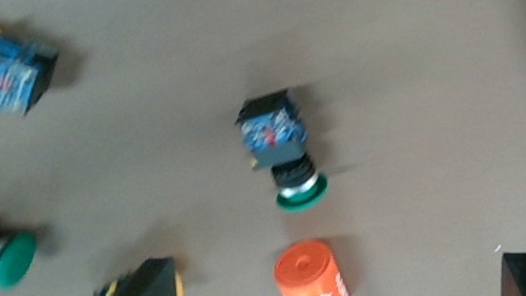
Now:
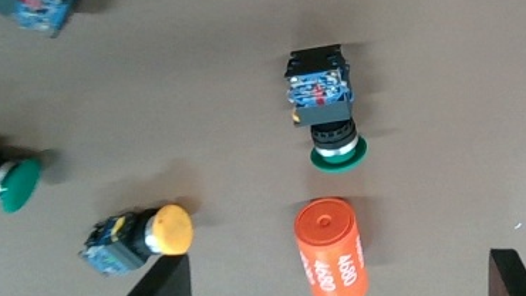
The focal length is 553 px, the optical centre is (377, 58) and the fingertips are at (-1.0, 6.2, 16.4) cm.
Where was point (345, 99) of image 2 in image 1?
[295, 137]
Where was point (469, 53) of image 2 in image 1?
[408, 81]
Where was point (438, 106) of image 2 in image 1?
[390, 136]
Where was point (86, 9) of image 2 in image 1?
[55, 85]
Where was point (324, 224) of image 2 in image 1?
[303, 266]
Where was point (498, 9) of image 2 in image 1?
[424, 36]
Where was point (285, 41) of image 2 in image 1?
[237, 92]
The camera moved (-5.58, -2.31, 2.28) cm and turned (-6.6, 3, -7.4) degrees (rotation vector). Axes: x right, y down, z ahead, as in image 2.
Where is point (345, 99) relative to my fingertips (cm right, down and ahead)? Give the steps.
Same point in image 1: (295, 137)
Lens distortion: small
Without the rotation = (295, 137) rotated by (6.6, -3, 7.4) degrees = (261, 60)
Shift in x = 261 − 345 = -84 px
Pixels from centre = 261 − 377 = -116 px
Depth = (focal length × move right − pixels from centre × move ahead) ÷ shift = (553 × (-5.58) − (-116) × 2.28) ÷ (-84) = (-3085.74 − (-264.48)) ÷ (-84) = -2821.26 ÷ (-84) = 33.6 cm
Right of the camera = (x − centre x) × depth ÷ focal length = (345 − 377) × 33.6 ÷ 553 = -1.9 cm
Down from the camera = (y − centre y) × depth ÷ focal length = (99 − 58) × 33.6 ÷ 553 = 2.5 cm
Offset = (right, down, depth) − fingertips = (-1.9, 2.5, 33.6) − (-1.0, 6.2, 16.4) = (-0.9, -3.7, 17.2) cm
Between the fingers? no
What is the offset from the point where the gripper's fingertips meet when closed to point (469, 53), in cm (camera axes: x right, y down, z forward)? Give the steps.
Same point in image 1: (408, 81)
Lens distortion: small
Without the rotation = (408, 81) rotated by (6.6, -3, 7.4) degrees = (380, 19)
Shift in x = 380 − 469 = -89 px
Pixels from centre = 380 − 377 = 3 px
Depth = (focal length × move right − pixels from centre × move ahead) ÷ shift = (553 × (-5.58) − 3 × 2.28) ÷ (-89) = (-3085.74 − 6.84) ÷ (-89) = -3092.58 ÷ (-89) = 34.7 cm
Right of the camera = (x − centre x) × depth ÷ focal length = (469 − 377) × 34.7 ÷ 553 = 5.8 cm
Down from the camera = (y − centre y) × depth ÷ focal length = (53 − 58) × 34.7 ÷ 553 = -0.3 cm
Offset = (right, down, depth) − fingertips = (5.8, -0.3, 34.7) − (-1.0, 6.2, 16.4) = (6.8, -6.5, 18.3) cm
Between the fingers? no
